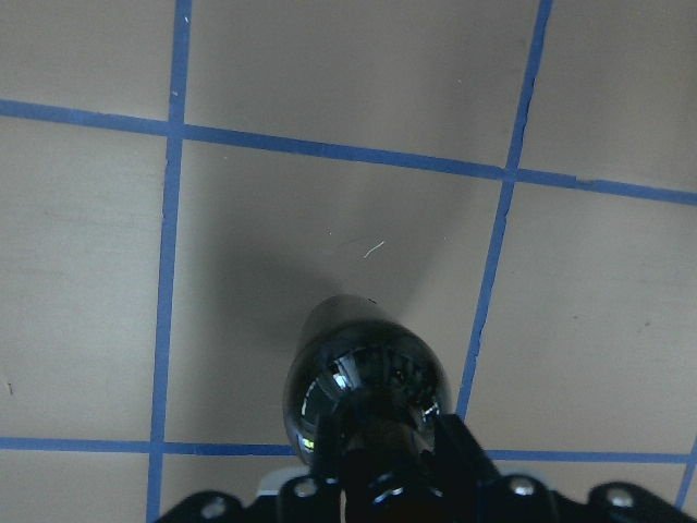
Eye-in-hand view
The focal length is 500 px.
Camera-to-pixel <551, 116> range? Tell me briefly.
Roughly 372mm.
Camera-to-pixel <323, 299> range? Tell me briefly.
Roughly 378mm.
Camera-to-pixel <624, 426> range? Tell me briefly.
Roughly 453mm.
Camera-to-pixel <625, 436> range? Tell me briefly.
Roughly 456mm.
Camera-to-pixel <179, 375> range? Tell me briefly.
Roughly 377mm.
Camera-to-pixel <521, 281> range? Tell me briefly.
Roughly 402mm.
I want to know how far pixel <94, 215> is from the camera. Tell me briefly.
340mm from the camera.
